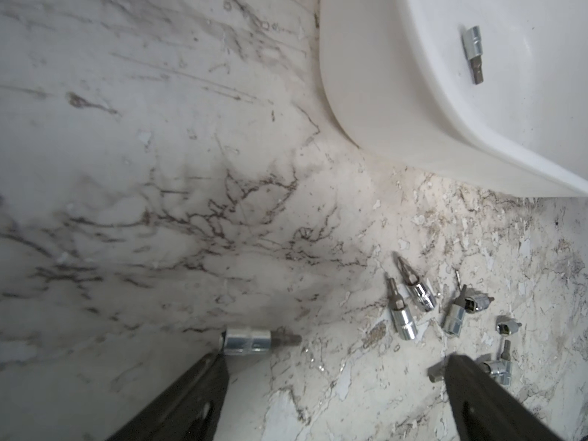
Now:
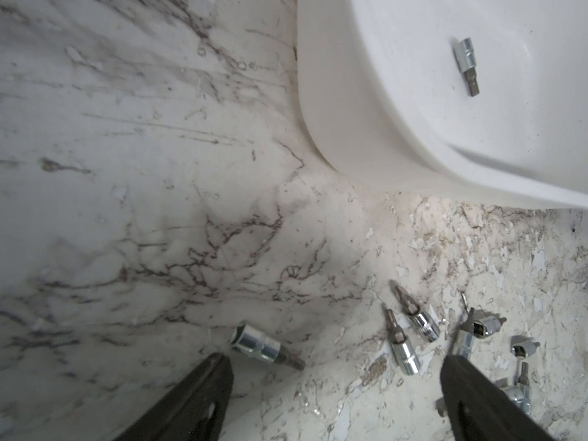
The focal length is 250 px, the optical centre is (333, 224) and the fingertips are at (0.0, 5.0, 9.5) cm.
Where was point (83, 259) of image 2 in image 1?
[107, 198]
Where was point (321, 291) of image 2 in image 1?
[330, 255]
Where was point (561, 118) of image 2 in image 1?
[554, 114]
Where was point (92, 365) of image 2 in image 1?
[114, 302]
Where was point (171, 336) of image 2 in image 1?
[190, 283]
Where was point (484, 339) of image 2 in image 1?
[473, 315]
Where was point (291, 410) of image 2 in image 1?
[298, 364]
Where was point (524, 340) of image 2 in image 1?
[508, 319]
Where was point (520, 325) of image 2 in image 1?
[505, 306]
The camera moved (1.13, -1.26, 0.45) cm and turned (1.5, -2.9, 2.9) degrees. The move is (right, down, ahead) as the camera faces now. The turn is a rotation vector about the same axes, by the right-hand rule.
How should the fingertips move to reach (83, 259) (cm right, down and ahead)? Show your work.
Match in image 1: (107, 198)
Lens distortion: small
With the camera's turn undone = (107, 198) rotated by (-1.5, 2.9, -2.9) degrees = (129, 216)
Shift in x = 129 - 83 = 46 px
Pixels from centre = 129 - 333 = -204 px
Depth = (focal length × move right - pixels from centre × move ahead) / shift = (250 × 1.13 - (-204) × 0.45) / 46 = (282.5 - (-91.8)) / 46 = 374.3 / 46 = 8.1 cm
Right of the camera ≈ -8.2 cm
Down from the camera ≈ 1.0 cm
Offset = (right, down, depth) - fingertips = (-8.2, 1.0, 8.1) - (0.0, 5.0, 9.5) = (-8.2, -4.0, -1.4) cm
Between the fingers? no
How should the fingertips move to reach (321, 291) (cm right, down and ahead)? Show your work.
Match in image 1: (330, 255)
Lens distortion: small
With the camera's turn undone = (330, 255) rotated by (-1.5, 2.9, -2.9) degrees = (344, 261)
Shift in y = 261 - 291 = -30 px
Pixels from centre = 261 - 224 = 37 px
Depth = (focal length × move down - pixels from centre × move ahead) / shift = (250 × (-1.26) - 37 × 0.45) / (-30) = (-315 - 16.65) / (-30) = -331.65 / (-30) = 11.1 cm
Right of the camera ≈ -0.5 cm
Down from the camera ≈ 2.8 cm
Offset = (right, down, depth) - fingertips = (-0.5, 2.8, 11.1) - (0.0, 5.0, 9.5) = (-0.5, -2.2, 1.6) cm
Between the fingers? no
